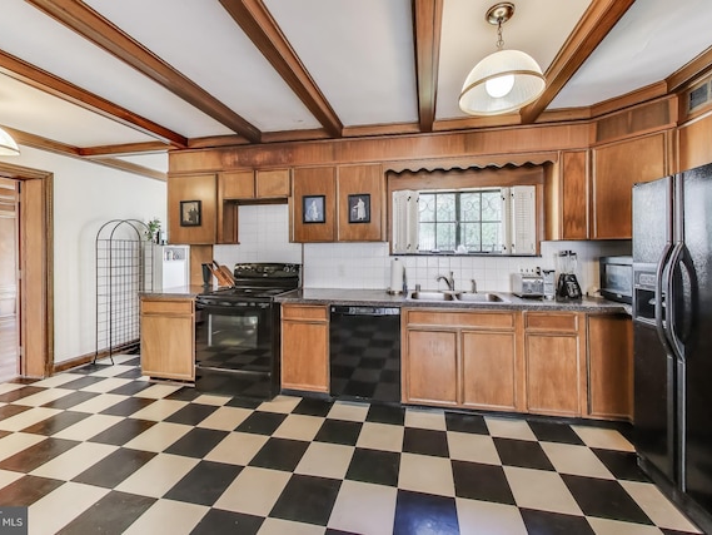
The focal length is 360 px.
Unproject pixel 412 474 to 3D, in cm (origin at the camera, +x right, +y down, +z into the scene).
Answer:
(32, 119, 209)

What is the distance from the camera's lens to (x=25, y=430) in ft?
8.15

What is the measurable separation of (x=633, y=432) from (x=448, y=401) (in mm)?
1178

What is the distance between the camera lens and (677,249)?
1.87 metres

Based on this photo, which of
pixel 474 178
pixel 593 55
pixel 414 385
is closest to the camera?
pixel 593 55

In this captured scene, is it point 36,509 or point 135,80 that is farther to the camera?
point 135,80

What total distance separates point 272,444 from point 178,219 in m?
2.64

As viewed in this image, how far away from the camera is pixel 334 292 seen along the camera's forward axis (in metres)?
3.48

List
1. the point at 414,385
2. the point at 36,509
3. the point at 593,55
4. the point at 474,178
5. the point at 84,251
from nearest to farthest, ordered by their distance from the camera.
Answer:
the point at 36,509 < the point at 593,55 < the point at 414,385 < the point at 474,178 < the point at 84,251

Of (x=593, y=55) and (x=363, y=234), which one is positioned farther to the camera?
(x=363, y=234)

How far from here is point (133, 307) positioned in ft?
15.9

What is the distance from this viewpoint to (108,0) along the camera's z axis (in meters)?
1.66

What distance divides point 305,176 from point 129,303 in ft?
10.4

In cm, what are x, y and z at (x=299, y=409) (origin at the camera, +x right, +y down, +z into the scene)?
(-47, 117, 295)

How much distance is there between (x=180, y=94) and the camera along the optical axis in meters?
2.54

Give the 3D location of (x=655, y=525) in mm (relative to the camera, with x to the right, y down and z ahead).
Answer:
(1389, 1200, 1731)

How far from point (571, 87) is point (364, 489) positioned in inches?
118

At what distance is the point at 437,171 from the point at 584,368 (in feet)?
6.82

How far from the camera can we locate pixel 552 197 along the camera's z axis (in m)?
3.26

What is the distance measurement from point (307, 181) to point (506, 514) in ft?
9.81

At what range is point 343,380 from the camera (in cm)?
307

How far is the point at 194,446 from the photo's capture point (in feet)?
7.63

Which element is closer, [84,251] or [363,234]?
[363,234]
